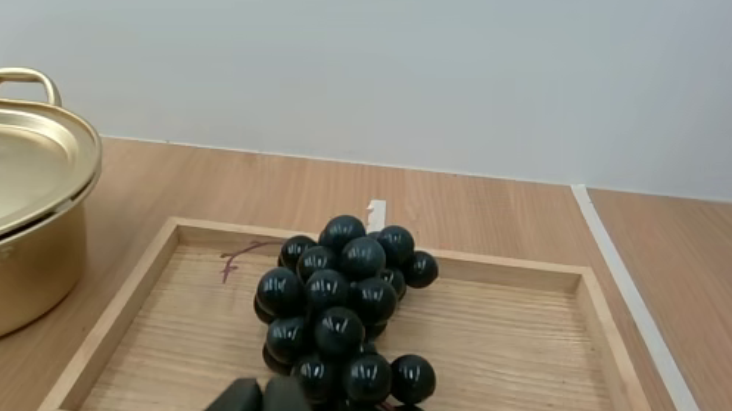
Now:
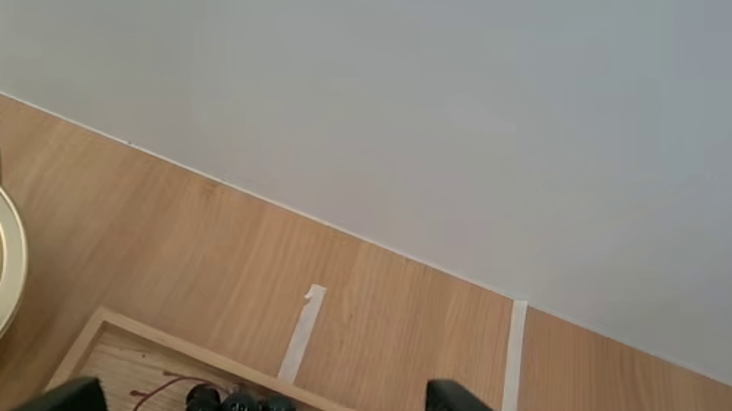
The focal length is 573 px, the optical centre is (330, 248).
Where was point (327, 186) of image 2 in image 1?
[360, 114]
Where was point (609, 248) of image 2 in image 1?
[638, 76]
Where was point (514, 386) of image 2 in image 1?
[606, 240]
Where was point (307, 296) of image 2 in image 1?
[369, 208]
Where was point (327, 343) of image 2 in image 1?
hidden
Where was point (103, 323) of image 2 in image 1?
[177, 228]
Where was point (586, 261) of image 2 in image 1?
[623, 103]
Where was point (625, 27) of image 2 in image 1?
out of view
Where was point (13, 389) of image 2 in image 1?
[95, 303]
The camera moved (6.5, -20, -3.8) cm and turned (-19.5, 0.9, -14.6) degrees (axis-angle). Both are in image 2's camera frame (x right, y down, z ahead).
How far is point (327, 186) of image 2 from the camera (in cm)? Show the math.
In image 1: (360, 114)
Lens distortion: small
Without the rotation = (360, 114) rotated by (19.5, -0.9, 14.6) degrees = (420, -103)
Shift in y = -103 - 186 = -289 px
Pixels from centre = -103 - 248 = -351 px
Depth = (focal length × move down - pixels from centre × move ahead) / shift = (573 × (-20) - (-351) × (-3.8)) / (-289) = (-11460 - 1333.8) / (-289) = -12793.8 / (-289) = 44.3 cm
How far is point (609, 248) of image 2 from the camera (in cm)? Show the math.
In image 1: (638, 76)
Lens distortion: small
Without the rotation = (638, 76) rotated by (19.5, -0.9, 14.6) degrees = (738, -62)
Shift in y = -62 - 248 = -310 px
Pixels from centre = -62 - 248 = -310 px
Depth = (focal length × move down - pixels from centre × move ahead) / shift = (573 × (-20) - (-310) × (-3.8)) / (-310) = (-11460 - 1178) / (-310) = -12638 / (-310) = 40.8 cm
